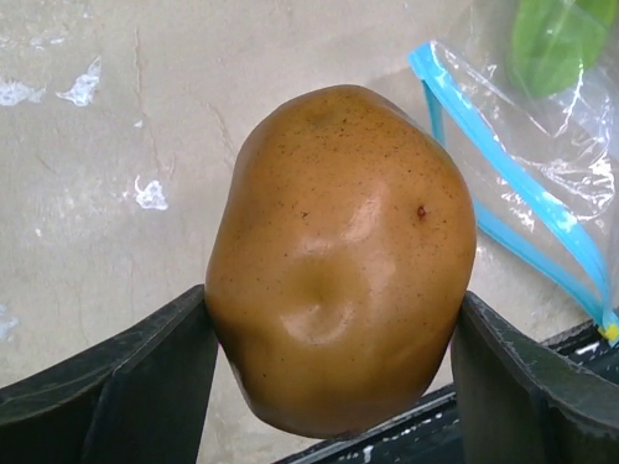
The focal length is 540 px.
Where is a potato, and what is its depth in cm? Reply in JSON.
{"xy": [341, 256], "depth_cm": 11.5}
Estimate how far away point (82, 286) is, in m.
0.301
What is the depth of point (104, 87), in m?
0.296
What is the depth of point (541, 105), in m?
0.353
